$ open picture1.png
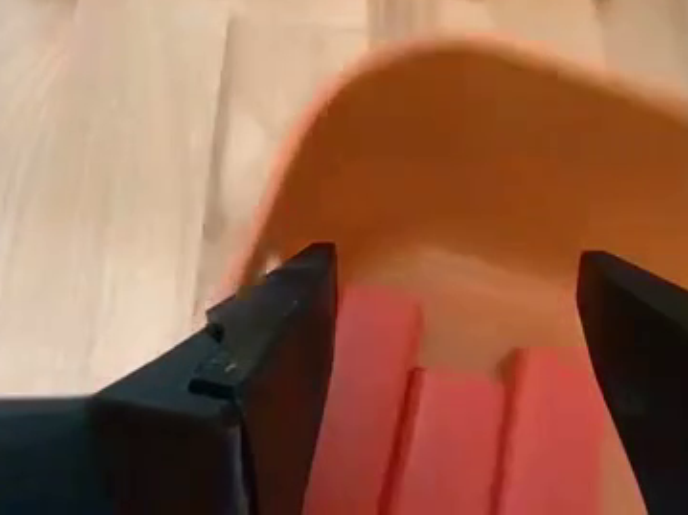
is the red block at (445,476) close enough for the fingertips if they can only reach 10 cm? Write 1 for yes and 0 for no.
1
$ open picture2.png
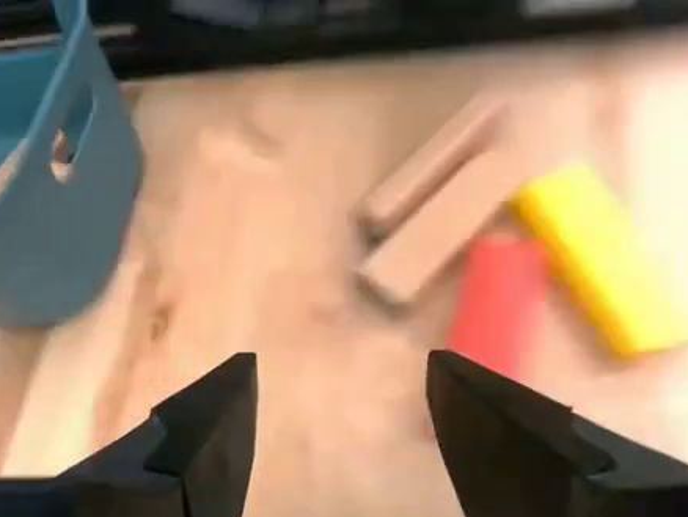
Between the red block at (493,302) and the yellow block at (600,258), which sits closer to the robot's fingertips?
red block
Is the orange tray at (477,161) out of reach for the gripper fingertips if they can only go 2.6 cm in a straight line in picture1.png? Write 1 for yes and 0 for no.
1
